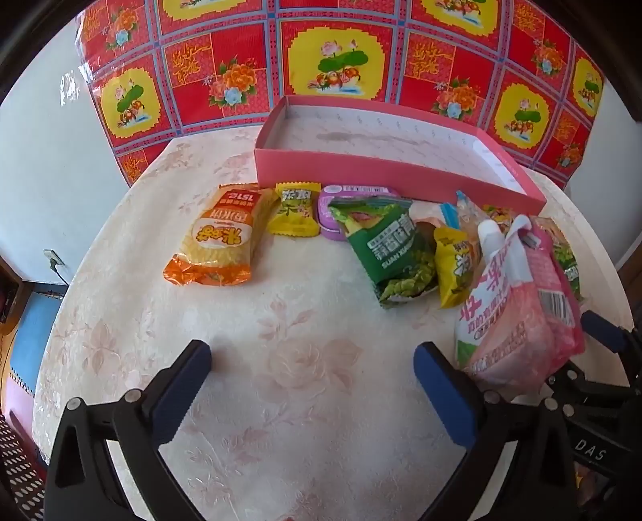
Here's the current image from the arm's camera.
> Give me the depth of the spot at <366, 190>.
17.2cm
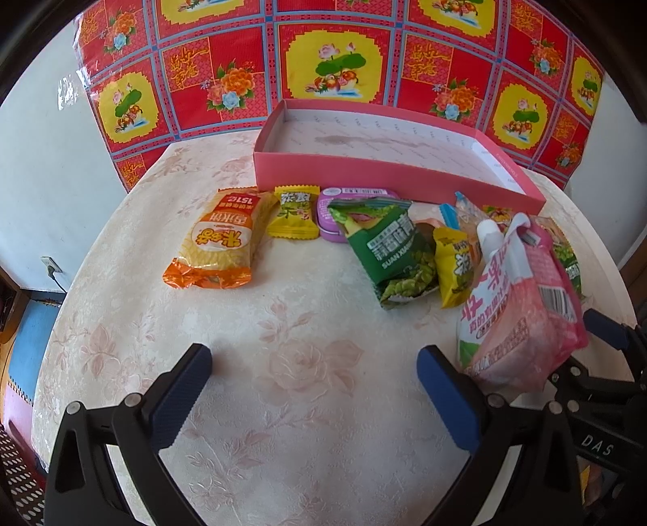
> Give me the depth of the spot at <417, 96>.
25.6cm
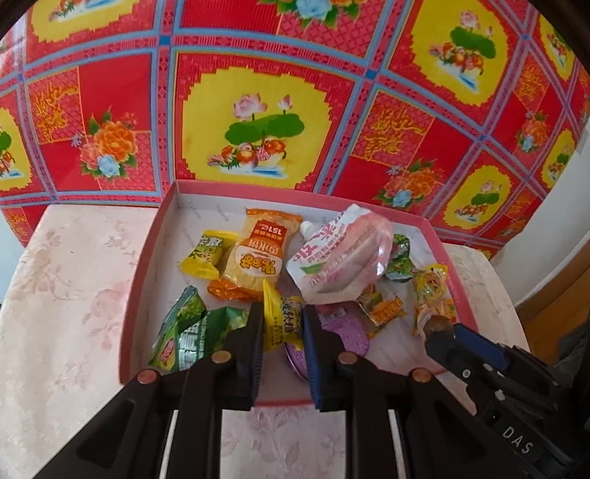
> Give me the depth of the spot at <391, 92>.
15.5cm
